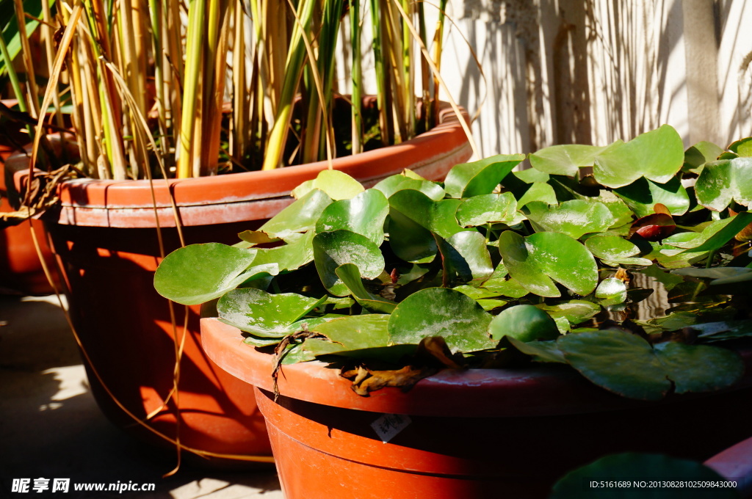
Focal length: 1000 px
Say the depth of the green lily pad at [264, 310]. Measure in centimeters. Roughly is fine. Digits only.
80
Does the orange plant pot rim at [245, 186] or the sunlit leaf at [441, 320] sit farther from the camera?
orange plant pot rim
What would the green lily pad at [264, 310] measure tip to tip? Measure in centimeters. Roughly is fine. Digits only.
9
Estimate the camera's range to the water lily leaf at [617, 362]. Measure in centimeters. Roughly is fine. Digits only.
66
